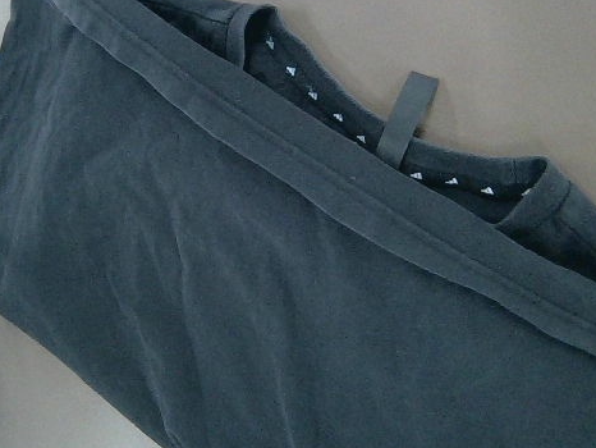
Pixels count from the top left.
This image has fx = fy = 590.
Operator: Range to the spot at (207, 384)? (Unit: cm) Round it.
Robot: approximately 43 centimetres
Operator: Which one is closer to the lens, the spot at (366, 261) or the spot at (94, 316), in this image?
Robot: the spot at (366, 261)
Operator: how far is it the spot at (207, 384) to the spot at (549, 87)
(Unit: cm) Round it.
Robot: approximately 30 centimetres
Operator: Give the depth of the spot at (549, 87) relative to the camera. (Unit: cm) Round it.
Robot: approximately 30 centimetres
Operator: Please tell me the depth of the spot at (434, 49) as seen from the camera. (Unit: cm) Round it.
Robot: approximately 32 centimetres
